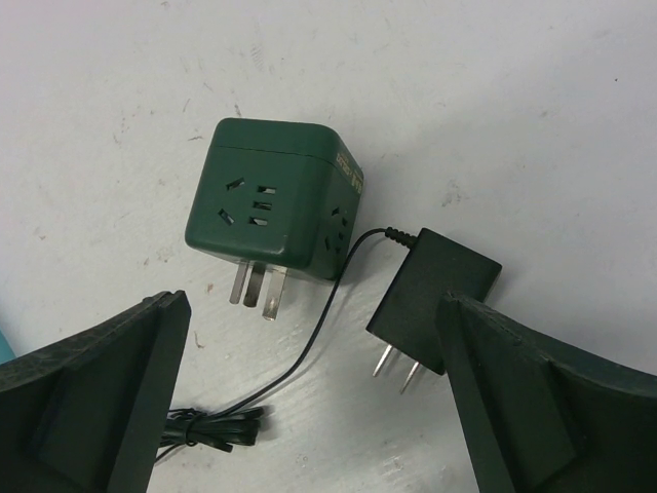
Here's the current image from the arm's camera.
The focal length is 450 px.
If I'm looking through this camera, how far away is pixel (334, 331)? Depth: 0.210 metres.
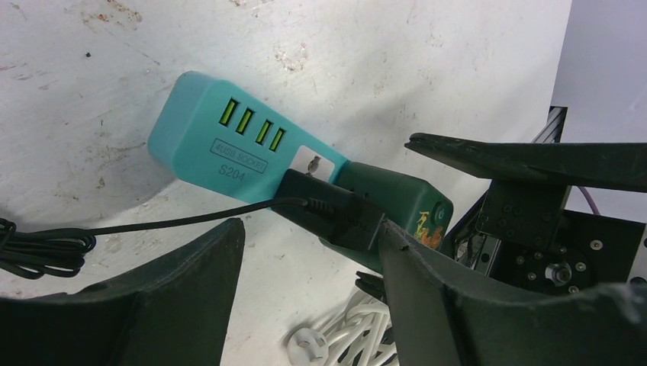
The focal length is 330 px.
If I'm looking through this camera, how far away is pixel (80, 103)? Depth: 0.136 metres.
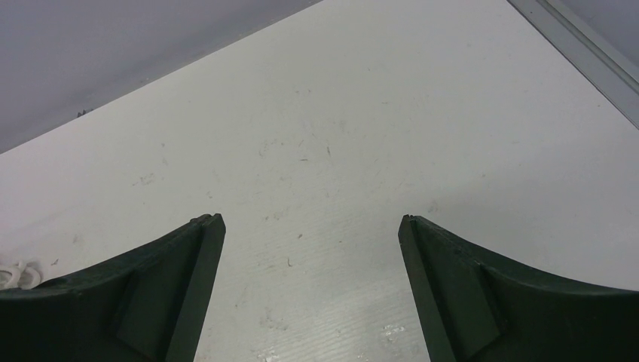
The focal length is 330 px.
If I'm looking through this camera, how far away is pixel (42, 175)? Depth: 0.537 metres.
